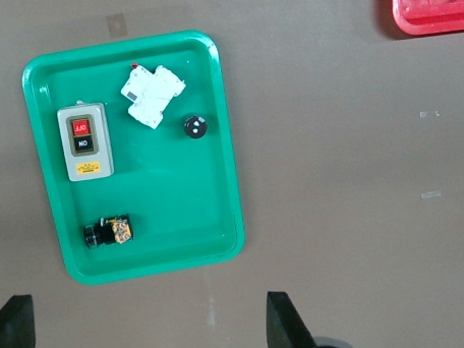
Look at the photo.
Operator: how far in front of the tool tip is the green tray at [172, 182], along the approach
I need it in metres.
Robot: Close to 0.418 meters.
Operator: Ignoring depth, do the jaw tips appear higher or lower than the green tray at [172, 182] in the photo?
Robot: The jaw tips are lower in the photo.
